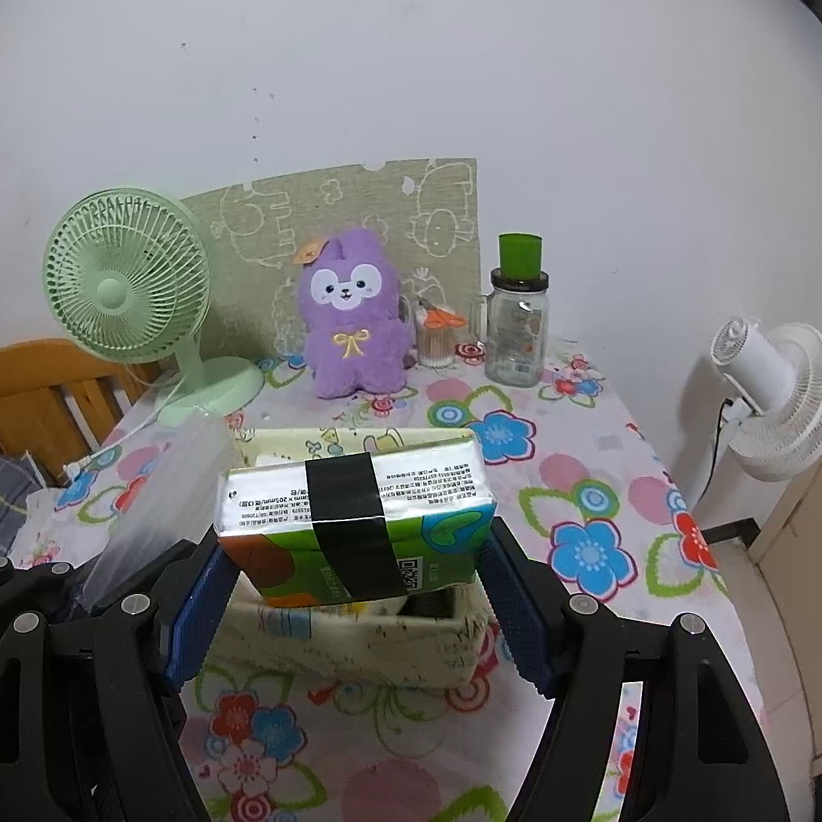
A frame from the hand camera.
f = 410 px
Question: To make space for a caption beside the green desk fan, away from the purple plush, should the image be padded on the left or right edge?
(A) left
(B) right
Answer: A

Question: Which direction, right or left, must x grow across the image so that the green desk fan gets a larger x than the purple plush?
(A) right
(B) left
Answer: B

